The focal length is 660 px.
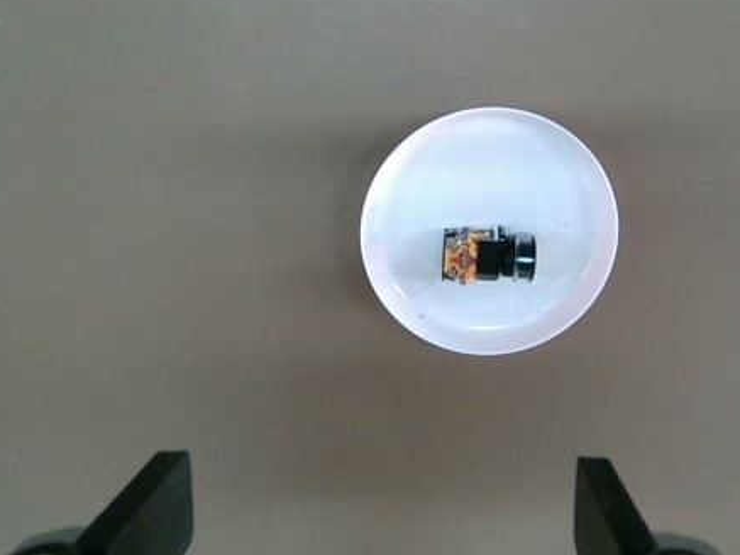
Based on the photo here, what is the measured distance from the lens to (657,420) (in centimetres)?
52.4

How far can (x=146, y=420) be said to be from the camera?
559 millimetres

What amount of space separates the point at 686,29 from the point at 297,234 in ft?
1.027

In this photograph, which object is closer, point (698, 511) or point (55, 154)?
point (55, 154)

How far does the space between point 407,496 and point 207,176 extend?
0.309 metres

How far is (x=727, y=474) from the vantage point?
53.5 cm

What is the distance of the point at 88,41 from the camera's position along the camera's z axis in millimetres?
460

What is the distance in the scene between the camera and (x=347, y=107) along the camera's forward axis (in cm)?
46.0

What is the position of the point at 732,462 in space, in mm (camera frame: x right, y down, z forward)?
(304, 156, 531)

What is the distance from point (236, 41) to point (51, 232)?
20.2 cm

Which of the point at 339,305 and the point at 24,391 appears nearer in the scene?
the point at 339,305

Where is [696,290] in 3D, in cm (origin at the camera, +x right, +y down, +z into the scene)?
(25.2, 1.0, 48.4)

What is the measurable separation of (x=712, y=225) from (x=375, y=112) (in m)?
0.264

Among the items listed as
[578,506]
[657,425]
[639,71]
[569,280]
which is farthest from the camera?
[657,425]

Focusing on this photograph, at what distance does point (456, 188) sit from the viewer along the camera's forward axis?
47.2 cm

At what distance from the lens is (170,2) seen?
17.59 inches

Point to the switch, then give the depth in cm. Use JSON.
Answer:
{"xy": [481, 256], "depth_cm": 45.8}

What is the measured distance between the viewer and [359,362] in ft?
1.729
